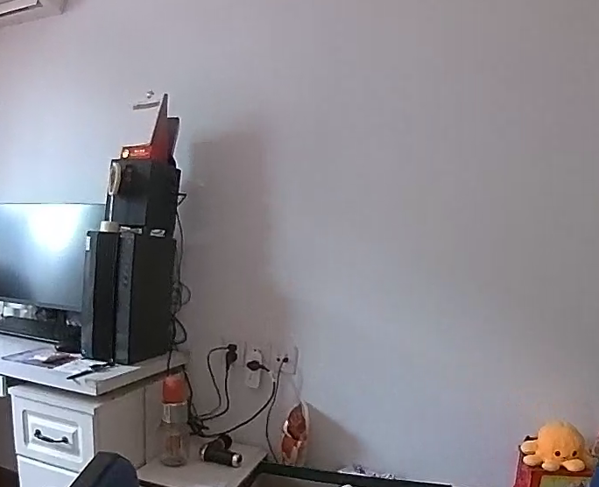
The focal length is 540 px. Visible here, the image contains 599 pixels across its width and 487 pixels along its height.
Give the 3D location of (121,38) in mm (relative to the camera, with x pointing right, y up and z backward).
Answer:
(-703, 807, -1927)

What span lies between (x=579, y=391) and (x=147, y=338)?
131.3cm

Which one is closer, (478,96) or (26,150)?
(478,96)

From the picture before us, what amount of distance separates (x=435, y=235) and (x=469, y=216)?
4.68 inches

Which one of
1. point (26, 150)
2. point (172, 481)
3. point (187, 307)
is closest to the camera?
point (172, 481)

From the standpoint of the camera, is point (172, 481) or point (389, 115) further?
point (389, 115)

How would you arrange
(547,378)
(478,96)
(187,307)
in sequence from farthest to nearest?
1. (187,307)
2. (478,96)
3. (547,378)

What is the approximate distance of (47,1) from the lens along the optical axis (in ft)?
6.360

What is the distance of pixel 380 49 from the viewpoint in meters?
1.685

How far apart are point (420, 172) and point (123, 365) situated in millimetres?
1038

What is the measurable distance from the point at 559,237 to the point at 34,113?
2.006 metres

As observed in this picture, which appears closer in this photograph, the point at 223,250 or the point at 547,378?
the point at 547,378

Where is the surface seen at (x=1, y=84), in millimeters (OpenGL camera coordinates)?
(-1329, 731, -2070)

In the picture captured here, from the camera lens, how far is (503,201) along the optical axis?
1.554 metres

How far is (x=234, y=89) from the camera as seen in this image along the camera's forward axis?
1785 millimetres

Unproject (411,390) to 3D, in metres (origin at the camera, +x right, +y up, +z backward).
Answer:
(0.334, -0.440, -1.562)

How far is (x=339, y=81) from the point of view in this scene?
5.592ft

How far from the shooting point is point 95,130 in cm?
190.7

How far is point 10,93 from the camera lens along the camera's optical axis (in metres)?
2.048

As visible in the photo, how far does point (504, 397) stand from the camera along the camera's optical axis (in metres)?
1.497

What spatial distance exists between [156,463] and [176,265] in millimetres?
623

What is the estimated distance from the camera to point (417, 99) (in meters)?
1.642

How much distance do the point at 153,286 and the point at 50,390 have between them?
1.463ft
